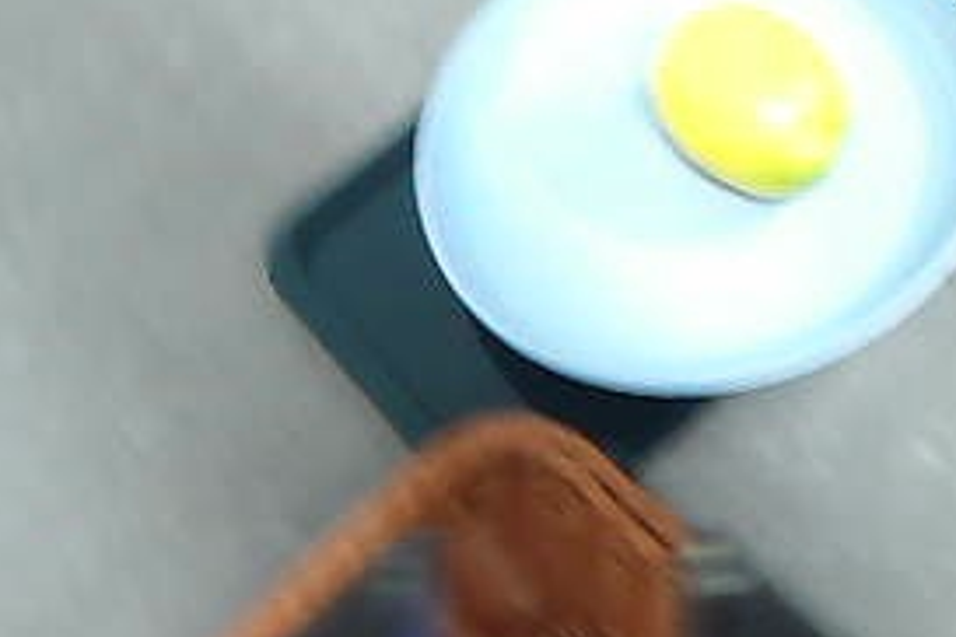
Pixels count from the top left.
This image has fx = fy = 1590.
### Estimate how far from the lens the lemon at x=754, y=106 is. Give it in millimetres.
517

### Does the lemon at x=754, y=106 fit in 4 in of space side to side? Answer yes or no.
yes

